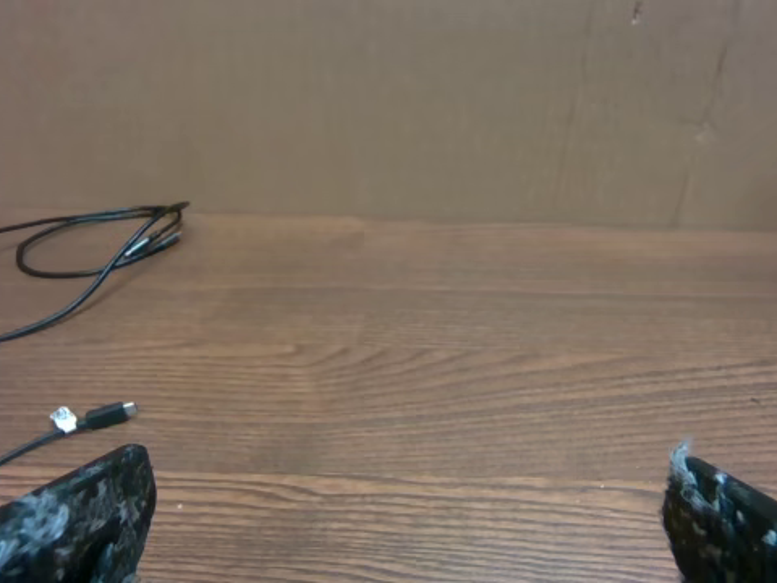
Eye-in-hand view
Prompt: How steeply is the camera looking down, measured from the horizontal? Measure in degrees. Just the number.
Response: 31

